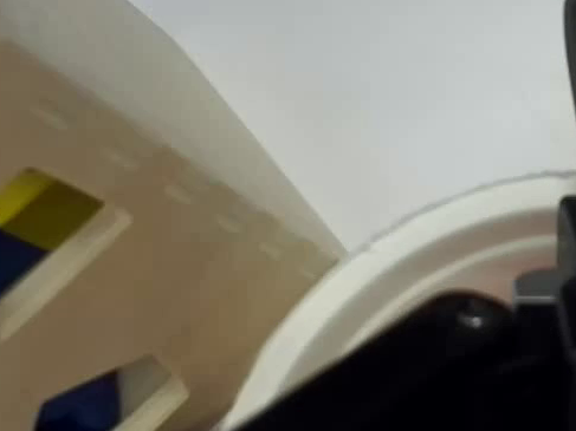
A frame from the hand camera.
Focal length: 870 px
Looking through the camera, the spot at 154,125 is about 0.19 metres away.
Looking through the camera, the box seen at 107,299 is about 0.21 metres away.
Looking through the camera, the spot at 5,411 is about 0.21 metres away.
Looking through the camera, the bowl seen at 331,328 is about 0.19 metres away.
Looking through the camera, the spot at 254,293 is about 0.23 metres away.
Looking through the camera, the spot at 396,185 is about 0.27 metres away.
